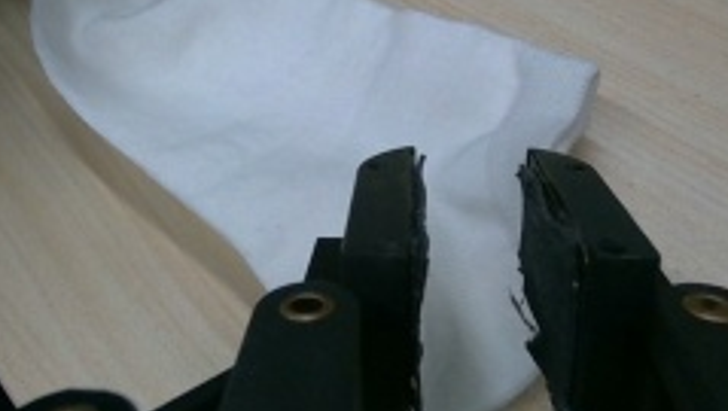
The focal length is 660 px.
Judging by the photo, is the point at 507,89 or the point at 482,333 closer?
the point at 482,333

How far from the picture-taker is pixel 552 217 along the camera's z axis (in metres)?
0.083

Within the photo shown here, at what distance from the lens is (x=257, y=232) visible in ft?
0.492

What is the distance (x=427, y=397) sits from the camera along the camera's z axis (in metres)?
0.136

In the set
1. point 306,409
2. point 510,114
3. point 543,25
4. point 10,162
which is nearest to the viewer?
point 306,409

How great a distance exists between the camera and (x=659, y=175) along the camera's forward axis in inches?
5.91

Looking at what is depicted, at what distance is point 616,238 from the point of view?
7.4cm

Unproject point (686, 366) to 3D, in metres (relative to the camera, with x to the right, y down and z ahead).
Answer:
(0.030, 0.015, 0.060)

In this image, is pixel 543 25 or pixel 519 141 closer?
pixel 519 141

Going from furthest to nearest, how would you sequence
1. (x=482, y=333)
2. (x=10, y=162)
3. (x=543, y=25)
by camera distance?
(x=10, y=162), (x=543, y=25), (x=482, y=333)

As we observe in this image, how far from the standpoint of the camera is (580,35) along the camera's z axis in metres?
0.173

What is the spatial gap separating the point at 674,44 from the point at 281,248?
4.45 inches

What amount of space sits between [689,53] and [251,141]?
0.116 metres

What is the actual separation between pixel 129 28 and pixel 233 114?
44 millimetres

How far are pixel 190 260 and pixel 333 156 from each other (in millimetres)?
44

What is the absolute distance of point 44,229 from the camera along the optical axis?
0.185m

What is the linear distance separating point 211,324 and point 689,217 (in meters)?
0.113

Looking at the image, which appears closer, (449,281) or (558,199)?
(558,199)

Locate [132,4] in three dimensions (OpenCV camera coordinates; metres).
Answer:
(-0.069, -0.061, 0.200)

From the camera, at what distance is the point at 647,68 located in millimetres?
164

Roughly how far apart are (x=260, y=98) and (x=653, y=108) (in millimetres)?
103

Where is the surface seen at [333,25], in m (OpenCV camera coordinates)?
(-0.008, -0.051, 0.187)

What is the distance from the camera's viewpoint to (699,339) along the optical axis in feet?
0.204
